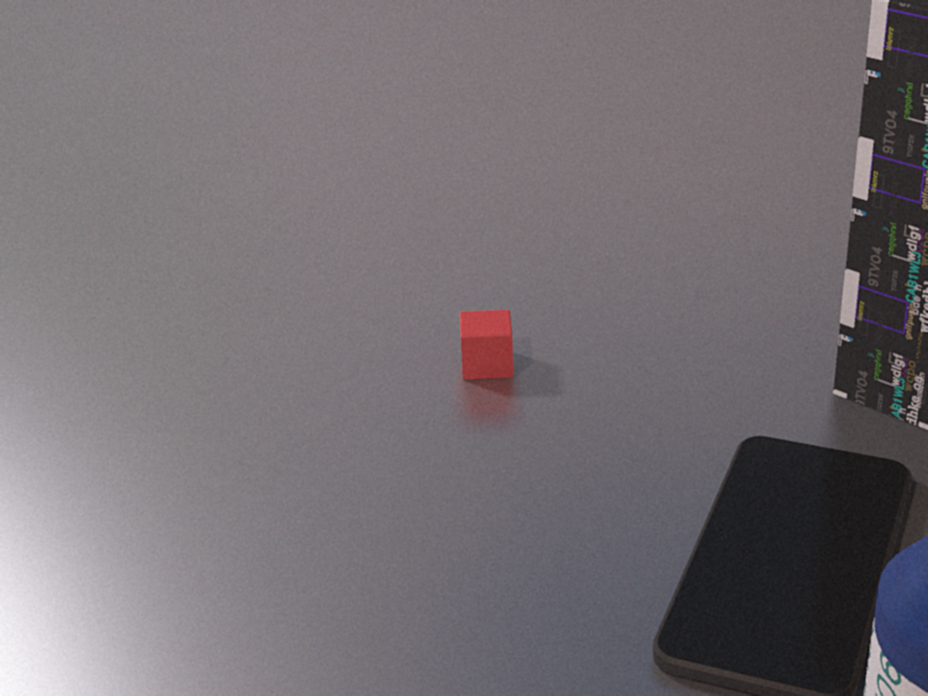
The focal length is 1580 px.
Which is more close to camera, the phone or the block seen at (x=486, y=344)?

phone

In this image, is the block seen at (x=486, y=344) narrower than 5 centimetres?

Yes.

